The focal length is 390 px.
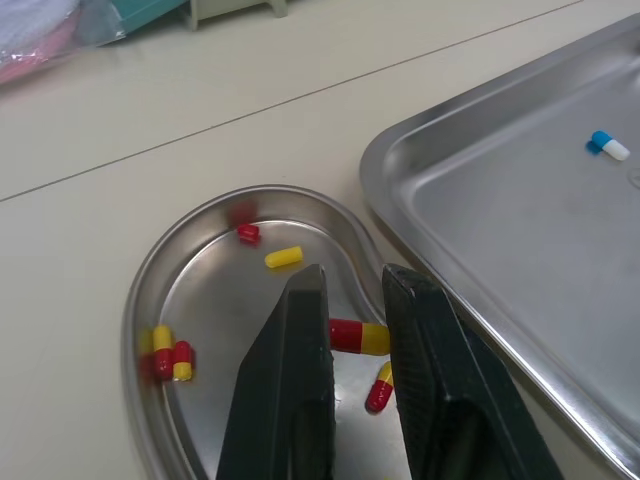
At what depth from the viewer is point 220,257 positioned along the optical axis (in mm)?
197

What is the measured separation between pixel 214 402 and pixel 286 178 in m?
0.13

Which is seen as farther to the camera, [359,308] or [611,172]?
[611,172]

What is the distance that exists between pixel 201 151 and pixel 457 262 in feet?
0.57

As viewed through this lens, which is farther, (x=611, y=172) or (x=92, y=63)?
(x=92, y=63)

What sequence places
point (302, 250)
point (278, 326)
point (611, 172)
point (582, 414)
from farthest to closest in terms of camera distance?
point (611, 172)
point (302, 250)
point (582, 414)
point (278, 326)

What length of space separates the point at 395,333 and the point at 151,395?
0.11 meters

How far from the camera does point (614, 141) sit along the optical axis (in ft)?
0.78

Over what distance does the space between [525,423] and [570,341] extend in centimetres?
14.3

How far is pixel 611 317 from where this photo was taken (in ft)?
0.59

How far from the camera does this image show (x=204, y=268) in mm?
194

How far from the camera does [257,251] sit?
19.8 centimetres

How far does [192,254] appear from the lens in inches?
7.67

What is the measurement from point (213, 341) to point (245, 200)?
2.75 inches

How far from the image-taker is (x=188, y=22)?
351 mm

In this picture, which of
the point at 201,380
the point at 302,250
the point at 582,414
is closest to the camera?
the point at 582,414

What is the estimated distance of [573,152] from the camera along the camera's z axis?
244mm

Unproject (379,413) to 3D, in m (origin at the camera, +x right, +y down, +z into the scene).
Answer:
(0.021, 0.067, 0.152)

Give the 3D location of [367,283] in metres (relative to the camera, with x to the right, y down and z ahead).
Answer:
(0.019, 0.019, 0.178)

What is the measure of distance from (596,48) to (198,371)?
0.33 meters

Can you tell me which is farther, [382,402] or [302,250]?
[302,250]

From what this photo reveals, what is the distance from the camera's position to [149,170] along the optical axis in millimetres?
249

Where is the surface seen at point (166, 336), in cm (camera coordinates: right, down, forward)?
(-6.8, 4.1, 16.9)
